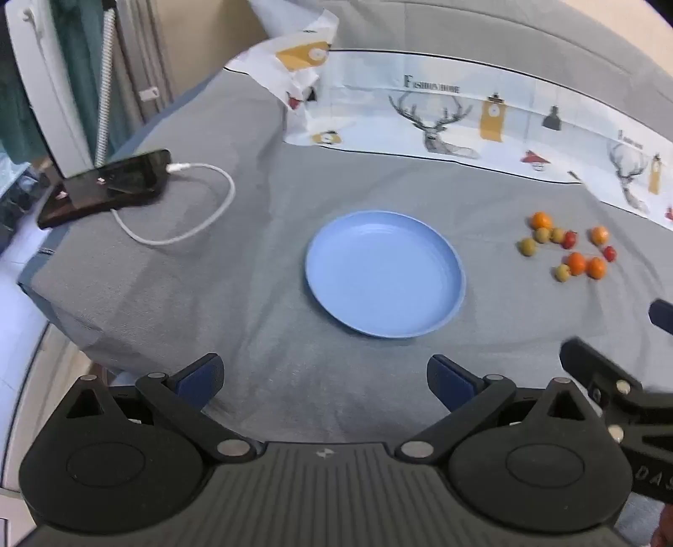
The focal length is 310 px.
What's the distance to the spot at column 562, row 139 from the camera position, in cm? 55.2 cm
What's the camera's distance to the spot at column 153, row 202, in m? 0.254 m
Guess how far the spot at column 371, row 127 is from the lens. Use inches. 24.3 in
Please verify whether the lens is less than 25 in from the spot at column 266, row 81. yes
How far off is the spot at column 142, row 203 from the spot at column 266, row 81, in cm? 35.8 cm
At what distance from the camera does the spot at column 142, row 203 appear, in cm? 24.8 cm
